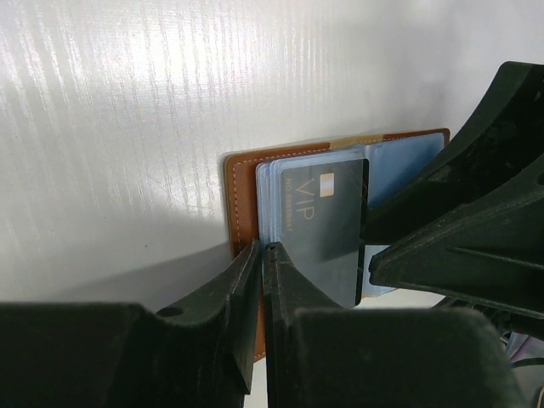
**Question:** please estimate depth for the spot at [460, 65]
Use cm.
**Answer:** Around 24.1 cm.

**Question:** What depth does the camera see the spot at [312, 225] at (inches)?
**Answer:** 6.3 in or so.

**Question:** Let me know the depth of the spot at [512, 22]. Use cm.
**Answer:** That's 27.8 cm.

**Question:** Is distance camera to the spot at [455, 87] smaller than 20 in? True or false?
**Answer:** True

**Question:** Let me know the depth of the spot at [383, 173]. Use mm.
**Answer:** Close to 184 mm.

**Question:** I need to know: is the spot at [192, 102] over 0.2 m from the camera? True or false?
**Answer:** False

